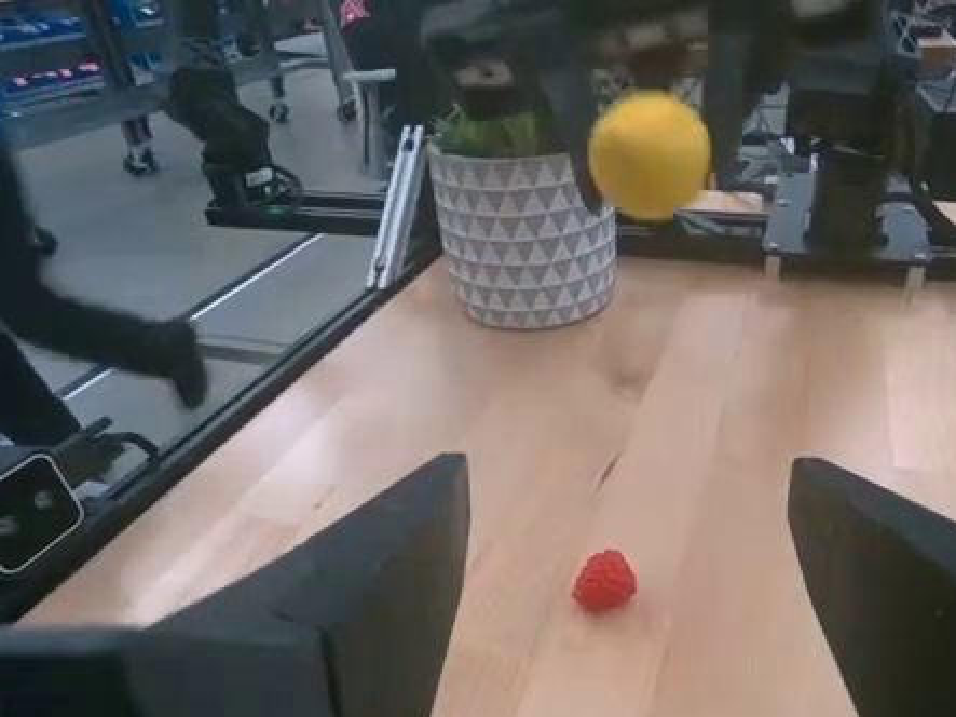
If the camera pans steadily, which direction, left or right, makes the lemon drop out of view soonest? Left.
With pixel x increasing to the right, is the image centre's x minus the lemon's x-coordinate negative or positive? Negative.
